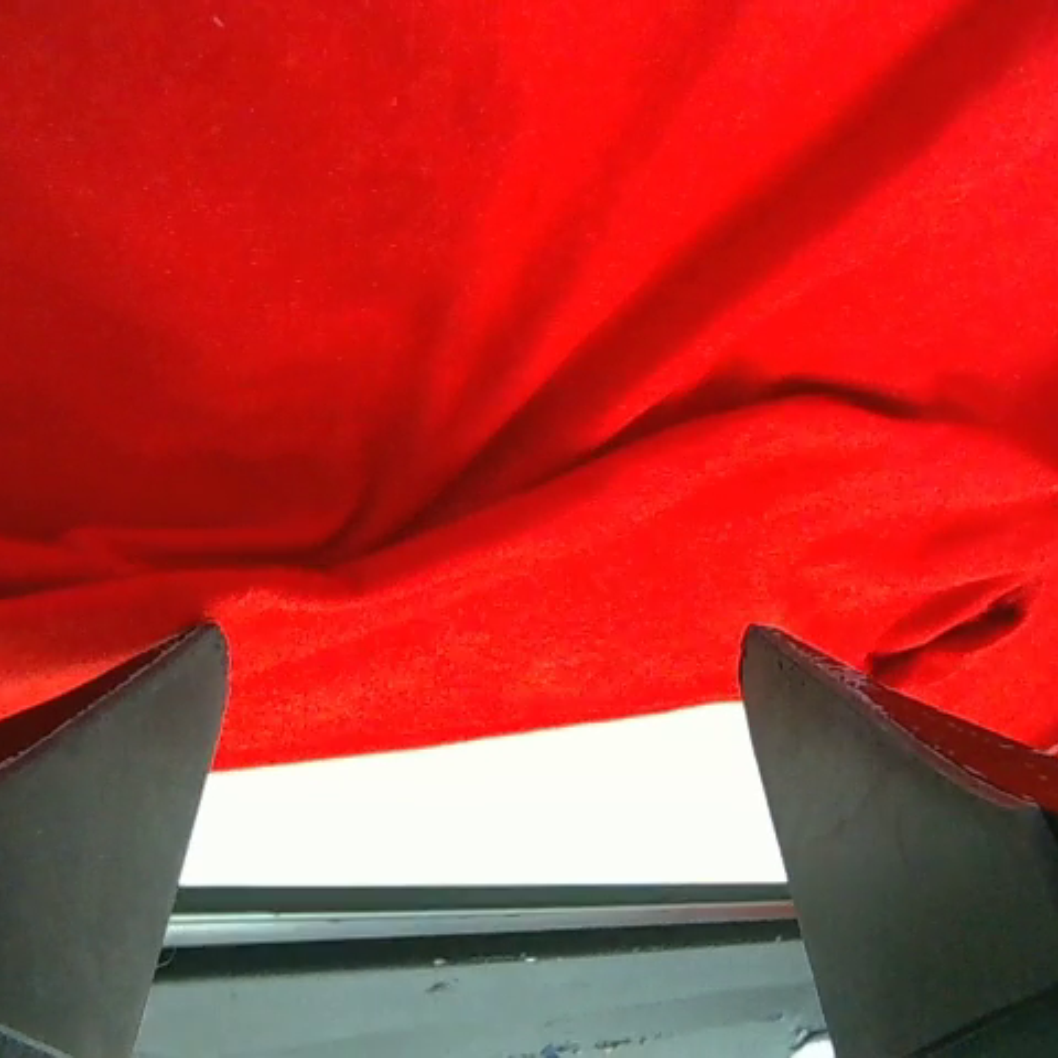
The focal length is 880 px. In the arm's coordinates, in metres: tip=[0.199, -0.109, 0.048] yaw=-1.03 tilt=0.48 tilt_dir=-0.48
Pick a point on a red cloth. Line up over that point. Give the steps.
Red cloth: pixel (488, 331)
Going straight down, the gripper lands at: (428, 576)
Error right in the picture ≈ 0.017 m
Error up in the picture ≈ 0.041 m
Picture right, in the arm's axes = (cos(yaw), sin(yaw)) = (cos(-1.03), sin(-1.03)) = (0.515, -0.857)
Picture up, in the arm's axes = (-sin(yaw), cos(yaw)) = (0.857, 0.515)
Move = error right * picture right + error up * picture up = 0.017 * (0.515, -0.857) + 0.041 * (0.857, 0.515) = (0.044, 0.007) m
Goal = tip + move = (0.199, -0.109) + (0.044, 0.007) = (0.243, -0.102) m
Length of the move = sqrt(0.044^2 + 0.007^2) = 0.045 m
Lined up before moving (within 0.02 m)? 0.045 >= 0.02, so no
